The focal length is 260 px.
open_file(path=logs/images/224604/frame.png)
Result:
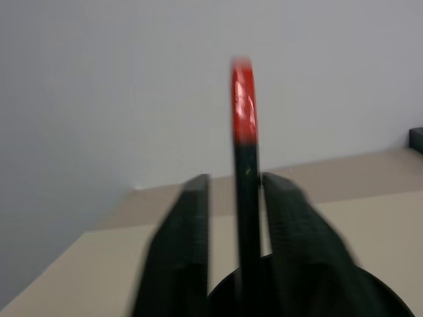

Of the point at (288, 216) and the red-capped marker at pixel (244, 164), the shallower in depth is the point at (288, 216).
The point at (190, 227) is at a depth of 6.9 cm.
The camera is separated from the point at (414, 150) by 53.0 cm.
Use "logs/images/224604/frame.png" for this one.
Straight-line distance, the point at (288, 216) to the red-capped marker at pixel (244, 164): 2.6 cm.
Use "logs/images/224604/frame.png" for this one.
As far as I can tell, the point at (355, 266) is 6.3 cm from the camera.
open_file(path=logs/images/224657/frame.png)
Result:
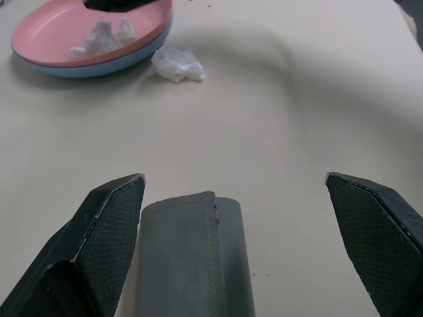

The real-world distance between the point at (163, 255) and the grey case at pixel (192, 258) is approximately 1.6 cm.
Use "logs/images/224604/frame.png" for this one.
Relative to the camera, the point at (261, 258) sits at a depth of 8.2 cm.
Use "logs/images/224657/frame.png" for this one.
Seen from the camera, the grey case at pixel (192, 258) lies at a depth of 13.4 cm.
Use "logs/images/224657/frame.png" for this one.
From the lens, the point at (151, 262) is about 13.7 cm away.
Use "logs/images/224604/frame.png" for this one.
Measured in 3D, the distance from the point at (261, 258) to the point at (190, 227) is 2.9 cm.
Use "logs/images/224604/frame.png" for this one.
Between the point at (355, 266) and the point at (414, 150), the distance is 60.6 cm.
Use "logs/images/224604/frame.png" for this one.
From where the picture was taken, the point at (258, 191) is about 8.8 cm away.
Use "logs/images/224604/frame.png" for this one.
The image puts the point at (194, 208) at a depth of 7.6 cm.
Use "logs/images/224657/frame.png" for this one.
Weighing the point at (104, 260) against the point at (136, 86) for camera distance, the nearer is the point at (104, 260).
